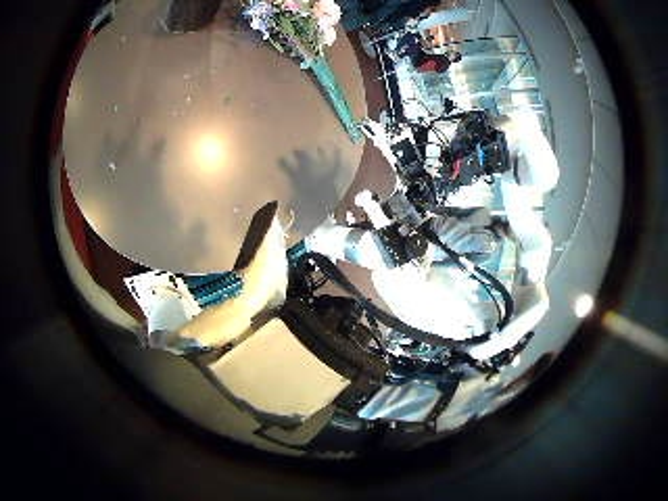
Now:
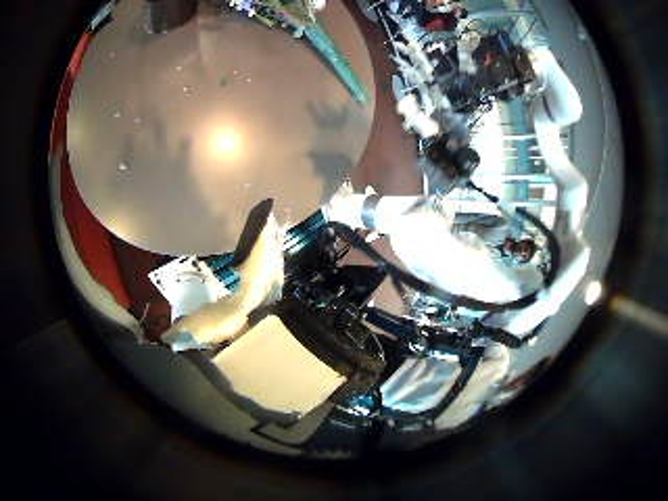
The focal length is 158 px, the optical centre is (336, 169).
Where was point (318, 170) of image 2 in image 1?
[304, 203]
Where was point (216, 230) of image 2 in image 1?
[198, 249]
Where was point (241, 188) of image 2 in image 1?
[228, 211]
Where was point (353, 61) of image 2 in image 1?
[351, 97]
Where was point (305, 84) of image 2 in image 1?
[304, 116]
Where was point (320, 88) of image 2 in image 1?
[317, 121]
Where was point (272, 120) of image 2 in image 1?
[268, 146]
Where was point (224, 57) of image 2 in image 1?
[232, 75]
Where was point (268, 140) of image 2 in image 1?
[261, 166]
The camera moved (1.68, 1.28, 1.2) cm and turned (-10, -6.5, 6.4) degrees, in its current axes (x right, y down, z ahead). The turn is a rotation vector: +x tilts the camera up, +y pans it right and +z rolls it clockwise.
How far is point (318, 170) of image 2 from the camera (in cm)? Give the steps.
In image 1: (304, 203)
Lens distortion: small
With the camera's turn undone = (304, 203) rotated by (10, 6.5, -6.4) degrees = (325, 177)
Shift in x = 325 - 318 = 7 px, too small to triangulate
Estimated depth ≈ 35.1 cm
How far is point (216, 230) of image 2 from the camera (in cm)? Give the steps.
In image 1: (198, 249)
Lens distortion: too large to triangulate
Estimated depth ≈ 20.7 cm
